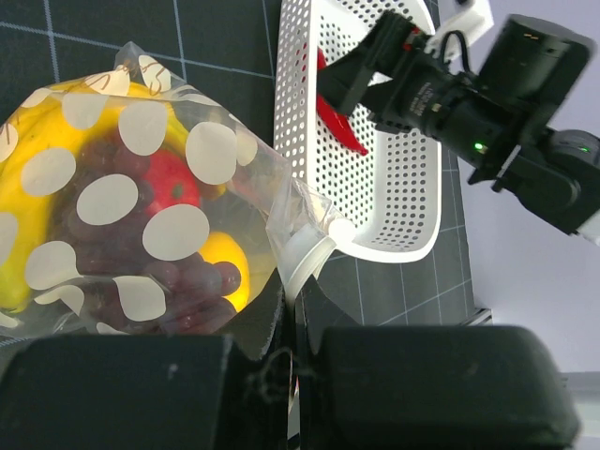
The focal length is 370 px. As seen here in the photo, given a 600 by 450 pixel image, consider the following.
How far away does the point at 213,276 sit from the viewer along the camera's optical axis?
0.191 metres

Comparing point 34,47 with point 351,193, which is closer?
point 34,47

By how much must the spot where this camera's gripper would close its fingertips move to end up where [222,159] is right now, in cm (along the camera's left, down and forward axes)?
(3.7, -5.3, 4.1)

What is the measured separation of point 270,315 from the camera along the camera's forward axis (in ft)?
0.302

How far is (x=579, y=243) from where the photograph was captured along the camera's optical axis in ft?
2.088

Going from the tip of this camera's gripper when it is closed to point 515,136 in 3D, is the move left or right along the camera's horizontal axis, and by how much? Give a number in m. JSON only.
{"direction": "right", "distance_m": 0.172}

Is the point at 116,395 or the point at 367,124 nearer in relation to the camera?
the point at 116,395

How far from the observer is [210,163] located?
0.191m

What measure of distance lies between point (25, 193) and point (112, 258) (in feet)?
0.187

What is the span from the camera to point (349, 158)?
484mm

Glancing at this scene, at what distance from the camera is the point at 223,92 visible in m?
0.367

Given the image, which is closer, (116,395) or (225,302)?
(116,395)

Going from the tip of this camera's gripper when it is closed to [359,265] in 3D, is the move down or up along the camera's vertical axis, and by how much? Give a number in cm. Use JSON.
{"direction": "down", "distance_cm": 3.3}

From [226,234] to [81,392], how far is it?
0.163 metres

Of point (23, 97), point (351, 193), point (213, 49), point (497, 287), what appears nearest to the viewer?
point (23, 97)

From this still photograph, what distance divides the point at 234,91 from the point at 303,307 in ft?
1.079

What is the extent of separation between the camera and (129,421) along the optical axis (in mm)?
29

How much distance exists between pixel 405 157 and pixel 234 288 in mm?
383

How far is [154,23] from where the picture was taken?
1.060ft

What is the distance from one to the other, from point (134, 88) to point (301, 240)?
0.172 m

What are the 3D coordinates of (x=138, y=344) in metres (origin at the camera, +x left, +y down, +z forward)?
(0.015, 0.011, 0.034)

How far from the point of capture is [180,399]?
3.0 centimetres

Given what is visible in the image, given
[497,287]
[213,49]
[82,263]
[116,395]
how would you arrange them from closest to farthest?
[116,395] < [82,263] < [213,49] < [497,287]

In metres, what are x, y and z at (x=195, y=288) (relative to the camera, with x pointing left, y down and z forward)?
(0.055, 0.032, 0.190)

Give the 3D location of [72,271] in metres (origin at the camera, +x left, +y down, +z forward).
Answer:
(0.119, 0.023, 0.190)

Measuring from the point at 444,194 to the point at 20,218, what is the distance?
637mm

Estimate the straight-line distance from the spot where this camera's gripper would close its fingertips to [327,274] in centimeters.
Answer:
30.5
